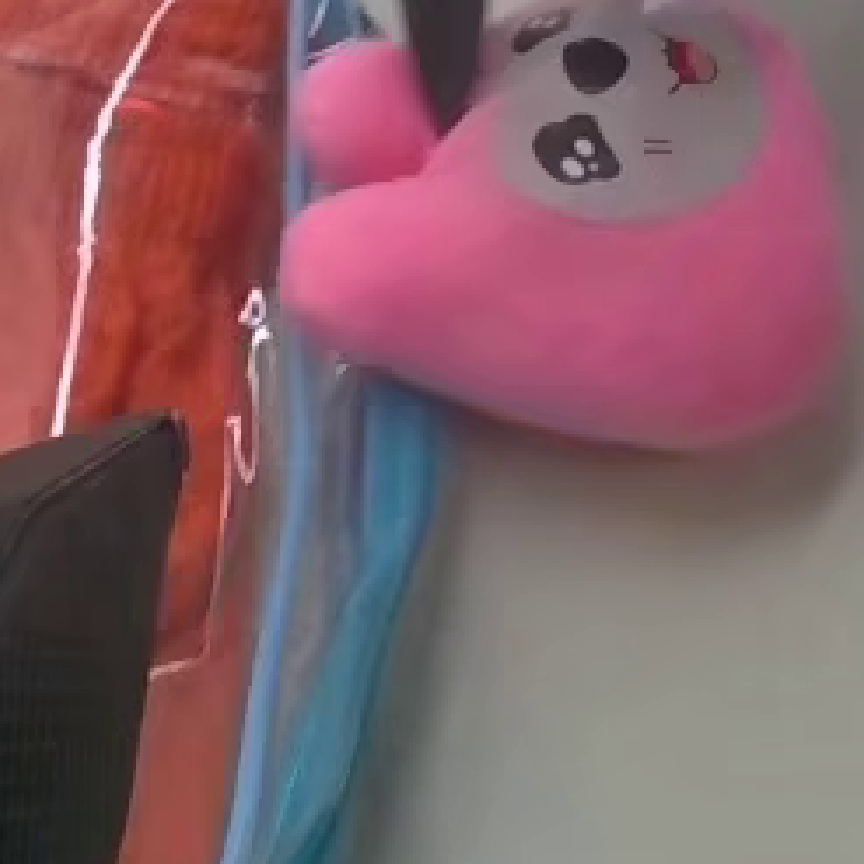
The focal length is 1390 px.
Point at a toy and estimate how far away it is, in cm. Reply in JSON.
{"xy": [599, 260], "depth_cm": 22.2}
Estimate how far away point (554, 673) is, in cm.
22.1
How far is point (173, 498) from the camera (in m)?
0.098
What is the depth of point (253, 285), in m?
0.247
